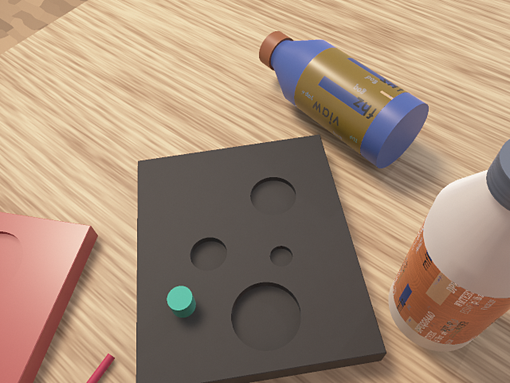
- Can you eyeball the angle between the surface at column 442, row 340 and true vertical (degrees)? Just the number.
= 0
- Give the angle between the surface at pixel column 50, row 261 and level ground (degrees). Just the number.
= 0
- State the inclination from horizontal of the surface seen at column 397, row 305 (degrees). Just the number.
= 90
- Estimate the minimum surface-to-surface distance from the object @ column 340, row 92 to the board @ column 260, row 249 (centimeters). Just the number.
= 0.8
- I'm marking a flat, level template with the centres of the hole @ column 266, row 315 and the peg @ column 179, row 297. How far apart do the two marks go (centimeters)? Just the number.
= 5.0
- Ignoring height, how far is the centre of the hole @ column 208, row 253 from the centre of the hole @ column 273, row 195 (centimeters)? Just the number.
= 6.1
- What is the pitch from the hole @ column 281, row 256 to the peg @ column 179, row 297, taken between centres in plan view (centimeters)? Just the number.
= 6.7
